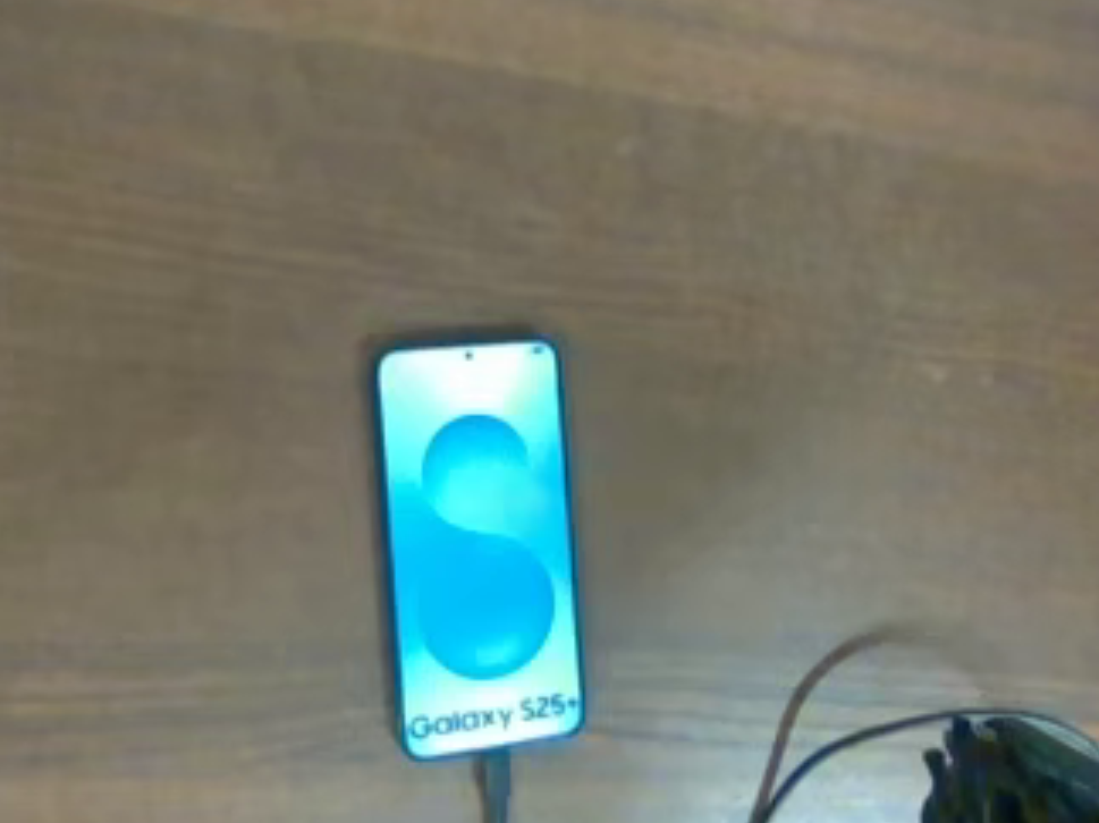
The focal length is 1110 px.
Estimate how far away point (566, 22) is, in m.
0.458
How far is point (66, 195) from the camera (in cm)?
39.8
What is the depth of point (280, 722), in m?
0.414
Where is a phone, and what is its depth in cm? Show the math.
Position in the image: (467, 396)
Edges: (465, 345), (493, 745)
Span in pixels = √((493 - 465)² + (745 - 345)²) = 401 px
True span ≈ 15.6 cm
Depth = focal length · true span / span in pixels = 1110 · 15.6 / 401 = 43.2 cm
